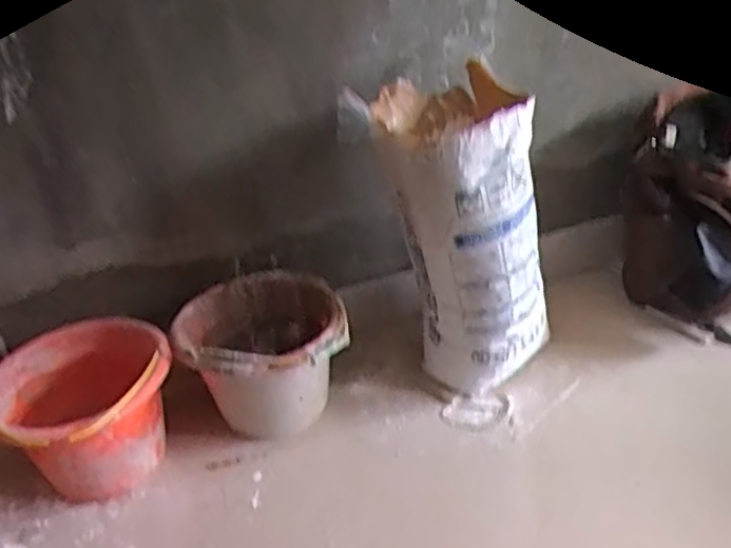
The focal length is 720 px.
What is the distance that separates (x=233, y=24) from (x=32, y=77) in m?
0.338

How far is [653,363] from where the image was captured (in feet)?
4.373

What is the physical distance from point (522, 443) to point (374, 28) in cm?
76.3

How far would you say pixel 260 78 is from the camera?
1.360 meters

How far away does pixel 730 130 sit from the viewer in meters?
1.537

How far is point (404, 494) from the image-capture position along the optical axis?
112.5 cm

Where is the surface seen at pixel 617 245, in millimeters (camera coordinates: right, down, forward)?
(556, -64, 1598)

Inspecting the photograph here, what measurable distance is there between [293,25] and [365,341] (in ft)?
1.950

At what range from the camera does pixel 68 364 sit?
131.9cm

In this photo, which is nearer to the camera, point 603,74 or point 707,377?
point 707,377

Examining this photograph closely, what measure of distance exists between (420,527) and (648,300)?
2.411ft

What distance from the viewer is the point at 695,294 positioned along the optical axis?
139.9 centimetres

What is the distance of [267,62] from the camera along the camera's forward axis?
1340mm

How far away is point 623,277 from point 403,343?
0.524 m

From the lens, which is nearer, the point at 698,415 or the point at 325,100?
the point at 698,415

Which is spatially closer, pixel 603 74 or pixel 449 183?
pixel 449 183

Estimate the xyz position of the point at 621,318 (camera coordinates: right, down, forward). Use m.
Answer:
(0.526, 0.092, 1.487)

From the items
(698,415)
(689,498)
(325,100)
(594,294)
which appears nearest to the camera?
(689,498)

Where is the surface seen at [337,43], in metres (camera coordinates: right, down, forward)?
(-0.051, -0.410, 1.288)

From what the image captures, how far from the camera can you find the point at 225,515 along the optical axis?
3.616 feet

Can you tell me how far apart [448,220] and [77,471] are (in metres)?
0.699

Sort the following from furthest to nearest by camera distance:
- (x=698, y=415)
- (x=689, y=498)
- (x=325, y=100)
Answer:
1. (x=325, y=100)
2. (x=698, y=415)
3. (x=689, y=498)

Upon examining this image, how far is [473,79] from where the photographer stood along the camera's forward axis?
127.1cm
